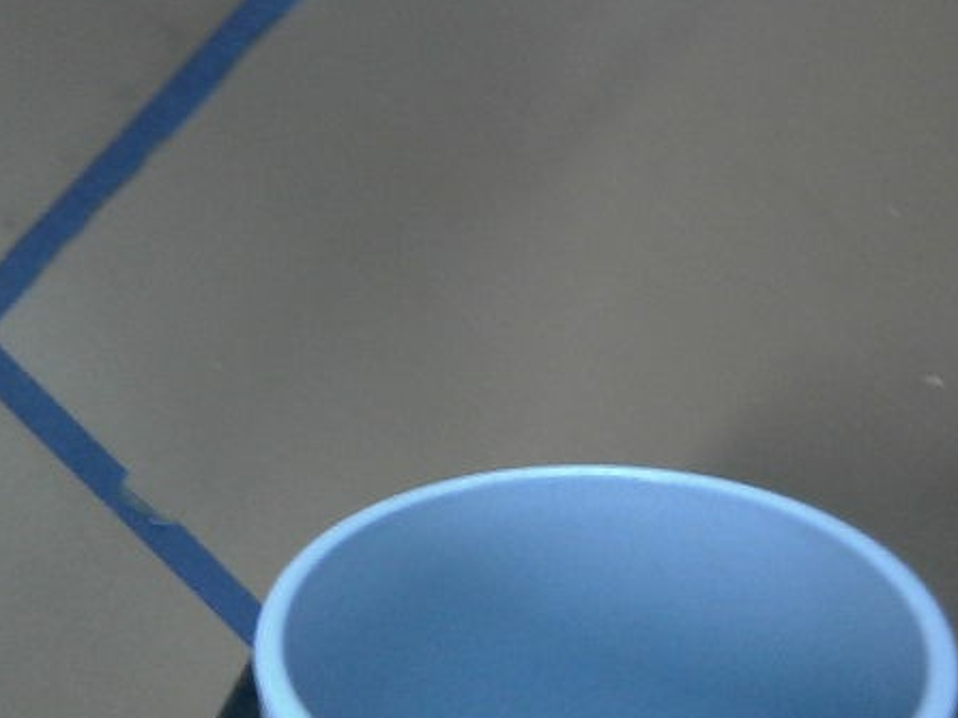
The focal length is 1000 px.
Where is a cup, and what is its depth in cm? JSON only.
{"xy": [555, 630], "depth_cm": 15.3}
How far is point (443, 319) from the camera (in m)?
0.244
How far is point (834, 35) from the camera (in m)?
0.239
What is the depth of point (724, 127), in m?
0.241
